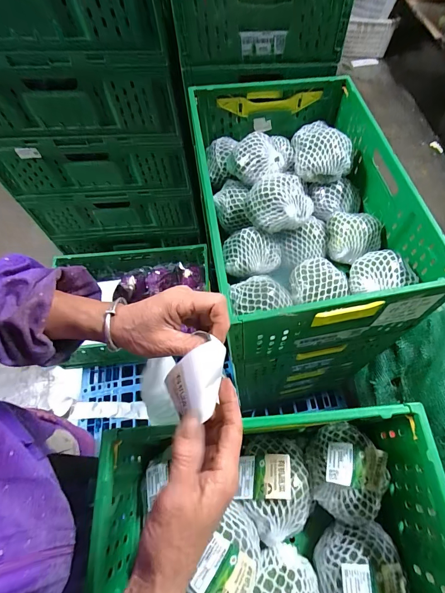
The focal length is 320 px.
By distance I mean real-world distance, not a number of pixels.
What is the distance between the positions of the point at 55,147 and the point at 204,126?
47.8 cm

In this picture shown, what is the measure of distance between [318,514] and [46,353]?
1.565ft

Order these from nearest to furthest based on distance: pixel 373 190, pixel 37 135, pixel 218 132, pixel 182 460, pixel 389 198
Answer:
pixel 182 460, pixel 389 198, pixel 373 190, pixel 218 132, pixel 37 135

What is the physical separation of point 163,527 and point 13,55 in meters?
1.019

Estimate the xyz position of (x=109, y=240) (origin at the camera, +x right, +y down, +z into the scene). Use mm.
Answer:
(-458, -239, 1386)

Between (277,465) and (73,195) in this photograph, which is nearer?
(277,465)

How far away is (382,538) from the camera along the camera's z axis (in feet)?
1.464

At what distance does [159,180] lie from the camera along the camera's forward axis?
111.3 cm

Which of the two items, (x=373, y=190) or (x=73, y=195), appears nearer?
(x=373, y=190)

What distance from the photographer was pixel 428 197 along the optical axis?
1.966 m

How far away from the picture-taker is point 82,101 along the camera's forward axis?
0.879 m

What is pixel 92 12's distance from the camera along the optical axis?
719 mm

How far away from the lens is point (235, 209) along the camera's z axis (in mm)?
711

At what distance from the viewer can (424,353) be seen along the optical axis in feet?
2.935

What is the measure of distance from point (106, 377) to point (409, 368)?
1133 mm

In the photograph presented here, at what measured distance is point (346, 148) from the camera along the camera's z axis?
671 mm

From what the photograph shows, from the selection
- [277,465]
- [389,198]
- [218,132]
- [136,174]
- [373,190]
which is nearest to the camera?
[277,465]

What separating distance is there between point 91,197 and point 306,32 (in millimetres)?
850

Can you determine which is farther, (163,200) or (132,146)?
(163,200)

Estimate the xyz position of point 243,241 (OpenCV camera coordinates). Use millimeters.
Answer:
(49, -117, 651)

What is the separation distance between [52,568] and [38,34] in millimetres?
969

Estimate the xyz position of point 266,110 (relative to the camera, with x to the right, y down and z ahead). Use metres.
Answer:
(0.117, -0.479, 0.787)

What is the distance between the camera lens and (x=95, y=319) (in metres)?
0.319
